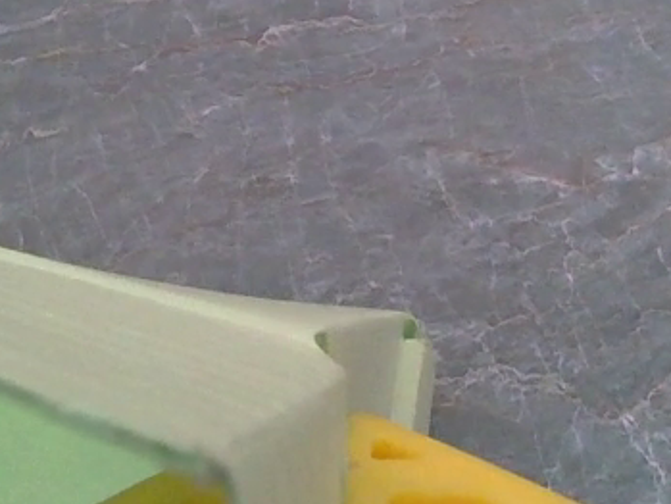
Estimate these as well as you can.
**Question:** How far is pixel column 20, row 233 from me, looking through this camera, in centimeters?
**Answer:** around 25.1 cm

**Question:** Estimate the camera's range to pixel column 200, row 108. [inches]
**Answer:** around 10.5 in

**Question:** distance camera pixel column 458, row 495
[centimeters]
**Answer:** around 7.4 cm

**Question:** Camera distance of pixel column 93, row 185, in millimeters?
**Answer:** around 257 mm

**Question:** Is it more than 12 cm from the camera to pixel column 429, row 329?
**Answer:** yes

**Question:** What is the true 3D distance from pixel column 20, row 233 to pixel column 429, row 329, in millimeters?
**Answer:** around 139 mm

